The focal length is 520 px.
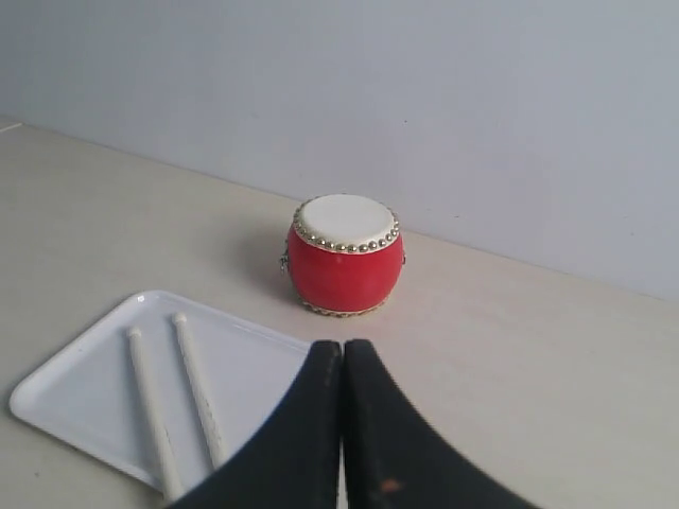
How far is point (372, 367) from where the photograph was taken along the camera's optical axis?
0.101 meters

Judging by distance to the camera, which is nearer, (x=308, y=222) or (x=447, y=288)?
(x=308, y=222)

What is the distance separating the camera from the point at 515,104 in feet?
1.989

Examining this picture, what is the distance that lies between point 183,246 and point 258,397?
0.272m

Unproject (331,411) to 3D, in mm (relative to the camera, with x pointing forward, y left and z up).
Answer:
(87, 1, -30)

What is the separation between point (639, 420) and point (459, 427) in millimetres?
172

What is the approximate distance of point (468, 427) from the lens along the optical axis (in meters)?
0.473

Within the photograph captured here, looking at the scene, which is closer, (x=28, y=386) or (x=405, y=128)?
(x=28, y=386)

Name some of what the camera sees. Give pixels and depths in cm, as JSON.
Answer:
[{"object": "drum", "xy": [346, 256], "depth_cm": 53.5}, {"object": "drumsticks", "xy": [197, 389], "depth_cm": 48.9}, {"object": "tray", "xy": [74, 387], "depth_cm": 48.7}]

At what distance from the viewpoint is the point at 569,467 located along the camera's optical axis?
17.54 inches

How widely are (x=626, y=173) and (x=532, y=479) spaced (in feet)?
1.162

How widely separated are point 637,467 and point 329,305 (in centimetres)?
31.6

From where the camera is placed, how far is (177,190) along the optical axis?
80.9 cm

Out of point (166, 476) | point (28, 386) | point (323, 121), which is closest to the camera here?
point (166, 476)

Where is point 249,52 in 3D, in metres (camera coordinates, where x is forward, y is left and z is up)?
(0.716, 0.121, 0.247)

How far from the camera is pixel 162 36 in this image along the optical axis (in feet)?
2.504

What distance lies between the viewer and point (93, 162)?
872 mm

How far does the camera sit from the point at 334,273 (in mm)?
544
